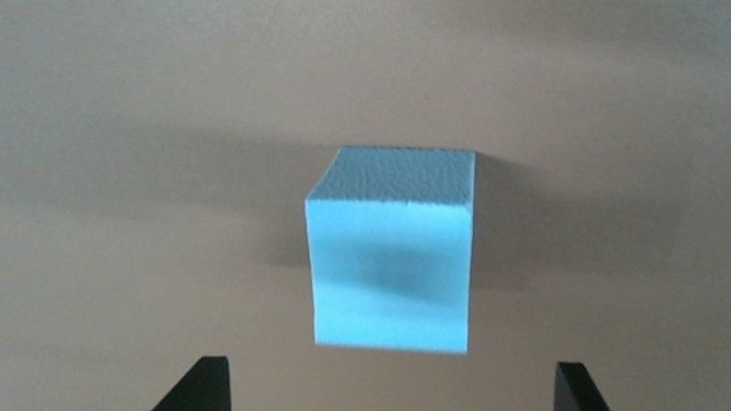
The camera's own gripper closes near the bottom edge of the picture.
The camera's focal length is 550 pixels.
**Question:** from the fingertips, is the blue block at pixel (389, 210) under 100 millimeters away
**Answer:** yes

